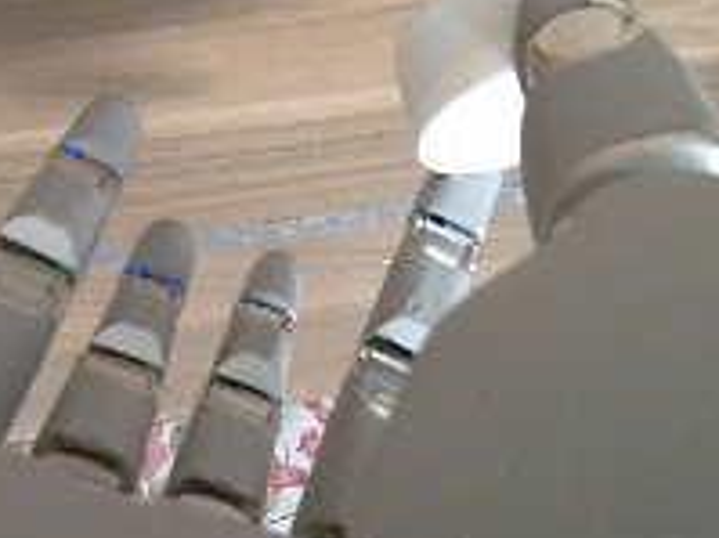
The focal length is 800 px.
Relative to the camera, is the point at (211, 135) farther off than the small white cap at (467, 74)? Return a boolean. true
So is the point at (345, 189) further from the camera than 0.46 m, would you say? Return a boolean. false
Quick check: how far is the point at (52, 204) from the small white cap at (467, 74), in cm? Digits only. 7.3
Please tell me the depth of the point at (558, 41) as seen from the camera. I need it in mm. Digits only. 107
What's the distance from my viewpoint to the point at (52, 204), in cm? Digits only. 13.5
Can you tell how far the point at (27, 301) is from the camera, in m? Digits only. 0.115
